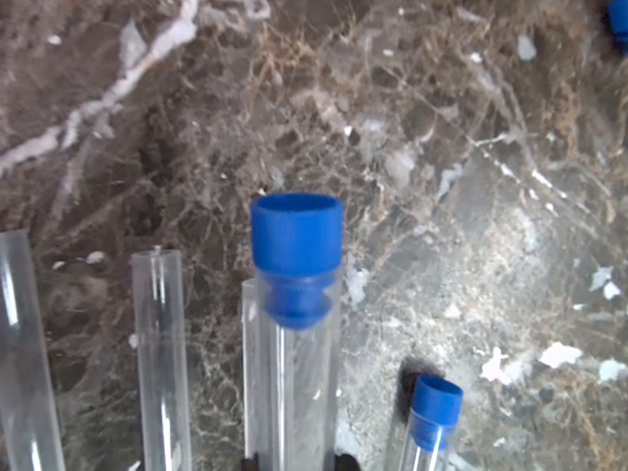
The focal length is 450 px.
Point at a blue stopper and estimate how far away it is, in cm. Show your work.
Position in the image: (437, 397)
Edge pixels: (427, 450), (441, 378)
Size in pixels = sqrt((441 - 427)**2 + (450 - 378)**2) = 73 px
Actual size ~ 2.5 cm
Depth = focal length * actual size / size in pixels = 450 * 2.5 / 73 = 15.4 cm
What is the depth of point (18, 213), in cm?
14.6
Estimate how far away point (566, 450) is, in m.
0.163
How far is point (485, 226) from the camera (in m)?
0.157
